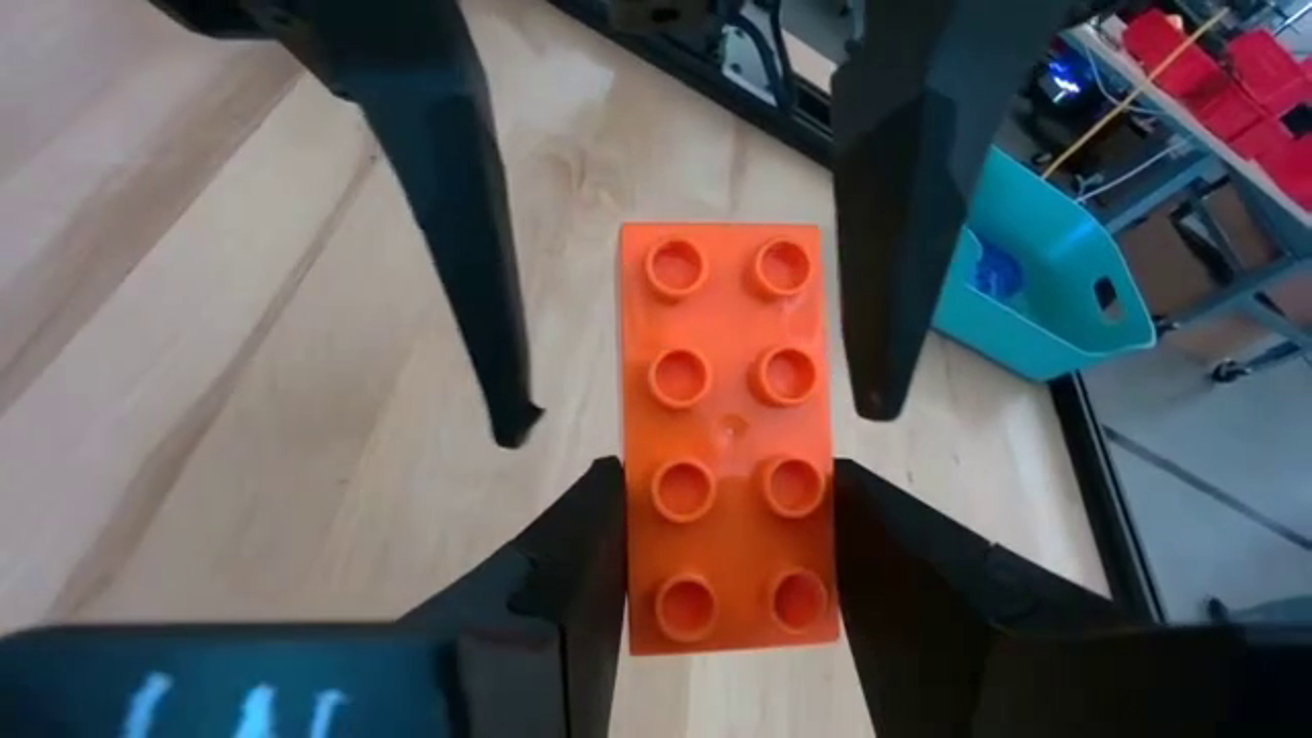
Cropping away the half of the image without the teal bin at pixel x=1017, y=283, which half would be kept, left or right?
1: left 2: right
2
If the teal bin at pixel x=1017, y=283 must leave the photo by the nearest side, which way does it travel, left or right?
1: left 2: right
2
